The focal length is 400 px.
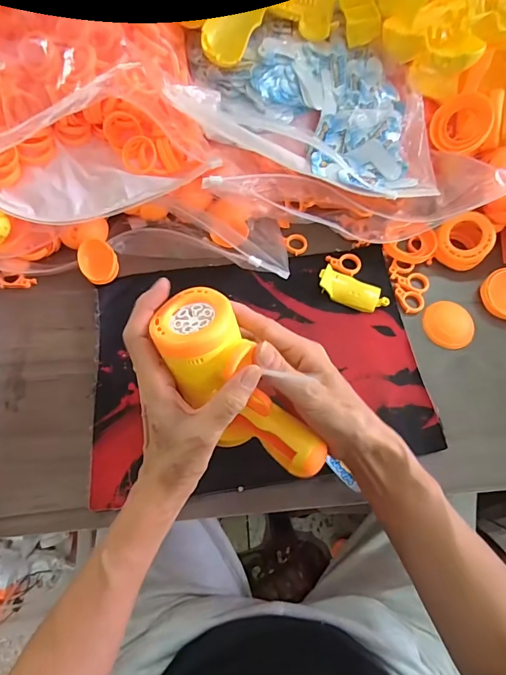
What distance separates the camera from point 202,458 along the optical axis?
27.3 centimetres

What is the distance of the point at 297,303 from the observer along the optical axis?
1.395 feet

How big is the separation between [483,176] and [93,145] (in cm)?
40.0

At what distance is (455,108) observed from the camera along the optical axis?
1.392 feet

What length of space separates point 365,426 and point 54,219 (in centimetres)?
35.0

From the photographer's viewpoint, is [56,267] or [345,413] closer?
[345,413]

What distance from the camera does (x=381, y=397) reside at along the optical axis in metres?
0.390

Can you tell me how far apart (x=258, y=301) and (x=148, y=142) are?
0.188 m

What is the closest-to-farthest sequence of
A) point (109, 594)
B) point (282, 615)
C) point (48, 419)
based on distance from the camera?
point (109, 594) → point (48, 419) → point (282, 615)

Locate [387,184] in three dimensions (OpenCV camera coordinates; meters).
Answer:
(0.143, -0.163, 0.421)

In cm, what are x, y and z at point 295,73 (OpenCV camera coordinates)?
(4.3, -26.7, 40.1)

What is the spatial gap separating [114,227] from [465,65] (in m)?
0.371

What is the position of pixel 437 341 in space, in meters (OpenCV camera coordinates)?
(0.192, 0.004, 0.414)

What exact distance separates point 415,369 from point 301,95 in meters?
0.300

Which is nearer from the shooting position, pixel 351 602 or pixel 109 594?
pixel 109 594

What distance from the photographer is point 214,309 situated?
27.3cm

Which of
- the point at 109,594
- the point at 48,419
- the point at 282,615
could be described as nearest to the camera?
the point at 109,594

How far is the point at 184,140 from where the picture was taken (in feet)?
1.243

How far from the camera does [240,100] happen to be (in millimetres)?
401

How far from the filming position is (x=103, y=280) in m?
0.411

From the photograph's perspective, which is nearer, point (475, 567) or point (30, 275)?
point (475, 567)

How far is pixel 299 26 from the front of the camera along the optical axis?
409 millimetres

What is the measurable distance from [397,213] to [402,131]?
0.083 m
